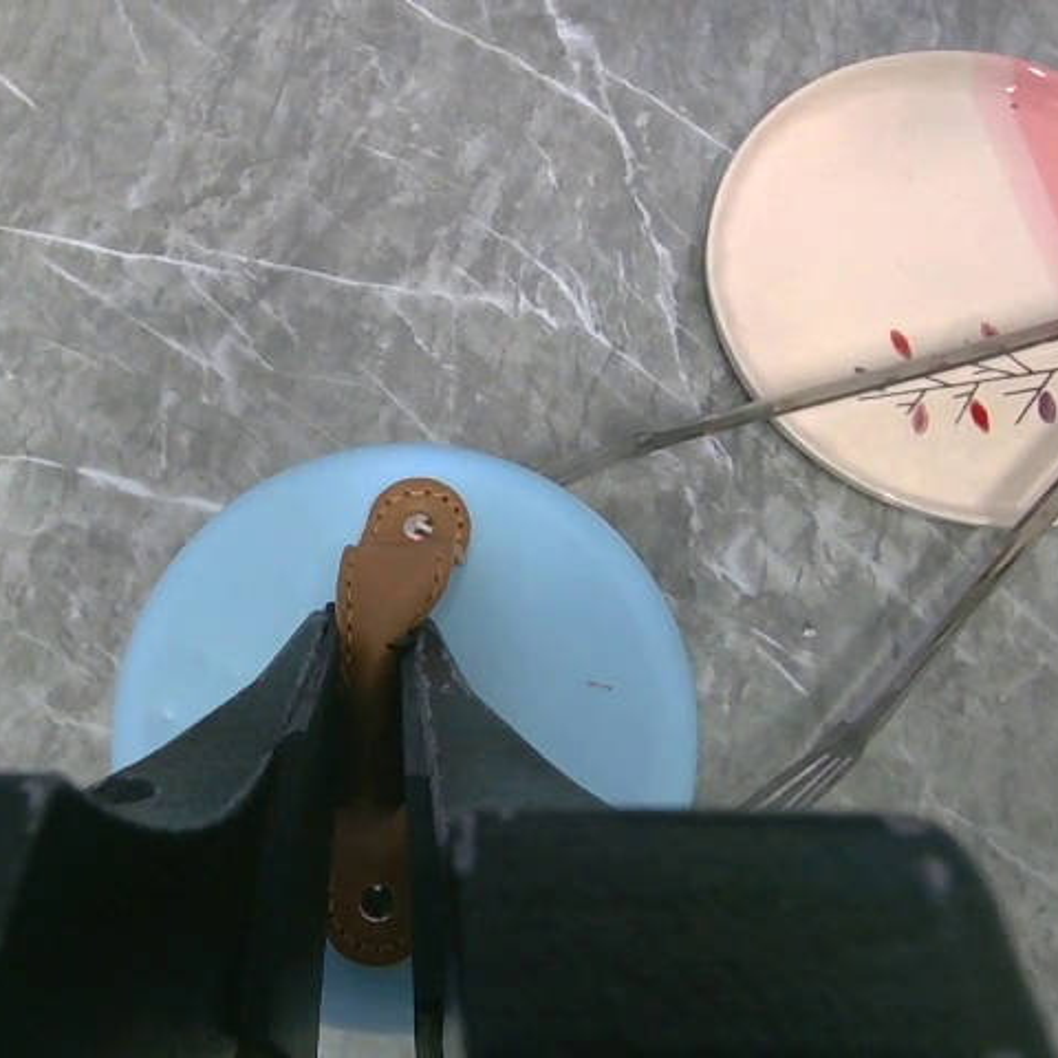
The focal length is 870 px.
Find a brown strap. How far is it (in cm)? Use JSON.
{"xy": [393, 583], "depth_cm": 13.9}
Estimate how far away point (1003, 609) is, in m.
0.317
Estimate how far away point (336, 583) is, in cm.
15.6
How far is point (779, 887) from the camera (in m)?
0.031
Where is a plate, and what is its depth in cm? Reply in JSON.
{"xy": [922, 203], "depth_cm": 35.3}
